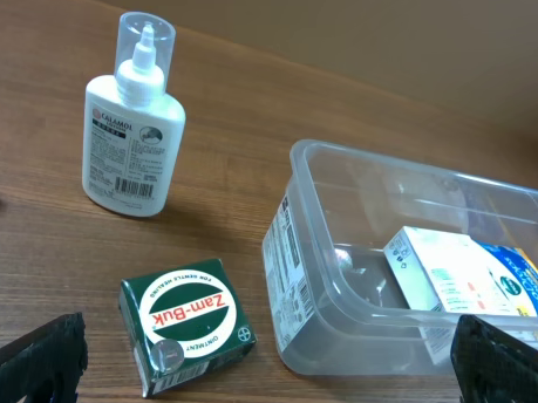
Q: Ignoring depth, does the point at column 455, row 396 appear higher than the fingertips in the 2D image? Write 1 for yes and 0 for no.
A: 0
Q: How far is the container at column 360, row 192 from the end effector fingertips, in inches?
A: 8.5 in
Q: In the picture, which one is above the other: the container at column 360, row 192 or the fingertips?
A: The container at column 360, row 192
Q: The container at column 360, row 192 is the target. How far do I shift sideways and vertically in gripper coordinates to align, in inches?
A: Right: 2.7 in, down: 2.1 in
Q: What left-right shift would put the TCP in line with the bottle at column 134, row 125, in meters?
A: Left: 0.083 m
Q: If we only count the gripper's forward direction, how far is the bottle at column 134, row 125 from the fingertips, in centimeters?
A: 15.4 cm
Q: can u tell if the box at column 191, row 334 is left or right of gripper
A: Left
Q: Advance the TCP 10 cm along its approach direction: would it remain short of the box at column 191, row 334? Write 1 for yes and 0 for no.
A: 0
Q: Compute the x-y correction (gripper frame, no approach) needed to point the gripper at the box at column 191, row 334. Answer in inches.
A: Left: 1.7 in, down: 3.5 in
